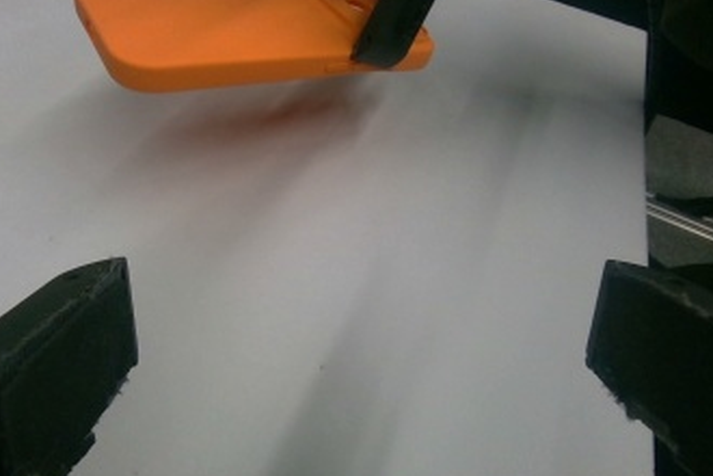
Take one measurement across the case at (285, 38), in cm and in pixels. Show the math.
Physical span ≈ 14.9 cm
Edges: (91, 38), (431, 38)
Span in the image = 431 − 91 = 340 px
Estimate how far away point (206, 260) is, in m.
0.20
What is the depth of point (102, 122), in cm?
24.2
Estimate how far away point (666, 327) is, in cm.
7.0
